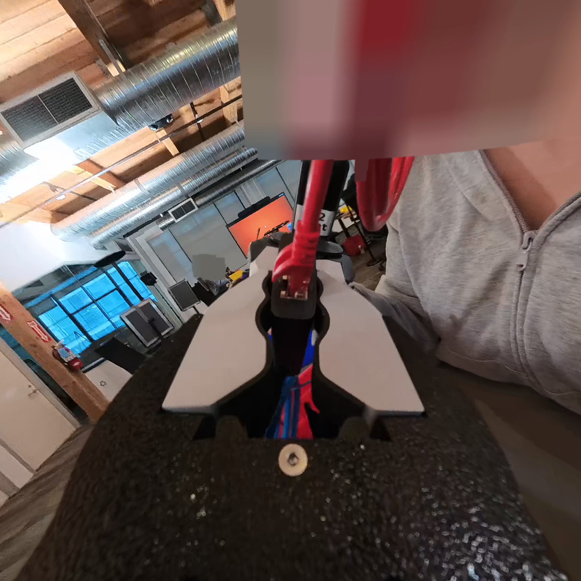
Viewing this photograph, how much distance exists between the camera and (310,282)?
10.8 centimetres

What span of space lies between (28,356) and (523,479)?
6.193 metres

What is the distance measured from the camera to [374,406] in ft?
0.207

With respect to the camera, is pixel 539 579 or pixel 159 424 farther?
pixel 159 424

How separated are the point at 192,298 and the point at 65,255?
9.812ft

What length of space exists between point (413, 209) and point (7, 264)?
568.0 cm

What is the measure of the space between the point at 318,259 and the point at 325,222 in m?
0.061

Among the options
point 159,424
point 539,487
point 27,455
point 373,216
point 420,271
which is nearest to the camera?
point 159,424

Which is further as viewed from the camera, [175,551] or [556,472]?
[556,472]

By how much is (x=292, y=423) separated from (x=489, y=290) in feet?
0.789

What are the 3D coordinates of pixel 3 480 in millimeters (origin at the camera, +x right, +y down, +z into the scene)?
(-3413, 2264, 2902)

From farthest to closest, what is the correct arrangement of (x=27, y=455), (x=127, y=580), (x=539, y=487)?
(x=27, y=455) > (x=539, y=487) > (x=127, y=580)

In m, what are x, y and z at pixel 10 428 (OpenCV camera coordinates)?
(-3.764, 1.848, 3.276)

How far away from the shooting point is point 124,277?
3.449 metres

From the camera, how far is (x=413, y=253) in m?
0.356

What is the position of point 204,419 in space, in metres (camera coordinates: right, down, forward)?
(-0.022, 0.033, 0.062)

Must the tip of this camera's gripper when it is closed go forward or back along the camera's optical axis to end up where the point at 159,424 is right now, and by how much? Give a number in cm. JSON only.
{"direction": "back", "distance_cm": 8.5}

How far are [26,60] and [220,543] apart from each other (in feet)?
12.405

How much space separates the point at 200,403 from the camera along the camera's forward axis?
0.209 feet

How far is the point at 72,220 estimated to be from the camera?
13.438 feet

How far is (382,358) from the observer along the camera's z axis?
77 mm

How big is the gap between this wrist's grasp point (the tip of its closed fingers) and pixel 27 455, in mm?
5194

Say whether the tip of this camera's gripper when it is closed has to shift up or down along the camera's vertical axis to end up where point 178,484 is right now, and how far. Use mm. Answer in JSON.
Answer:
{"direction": "down", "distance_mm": 46}

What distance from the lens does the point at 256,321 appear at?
0.091 meters

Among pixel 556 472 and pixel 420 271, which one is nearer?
pixel 556 472

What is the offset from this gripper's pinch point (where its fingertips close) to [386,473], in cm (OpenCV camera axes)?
(1.8, 4.5, -9.6)

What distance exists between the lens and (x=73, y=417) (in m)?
4.081
